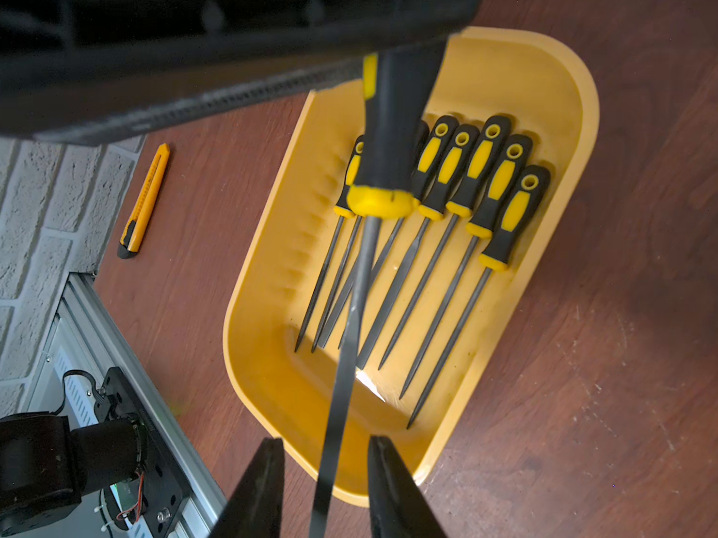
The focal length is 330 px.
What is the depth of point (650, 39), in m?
0.180
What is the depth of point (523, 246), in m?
0.199
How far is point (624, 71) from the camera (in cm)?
18.4
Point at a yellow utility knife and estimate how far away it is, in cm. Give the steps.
Position in the image: (144, 199)
Endpoints: (125, 258), (166, 144)
Apparent size = sqrt((166 - 125)**2 + (258 - 144)**2) = 121 px
Actual size ~ 15.2 cm
Distance = focal length * actual size / apparent size = 330 * 15.2 / 121 = 41.5 cm
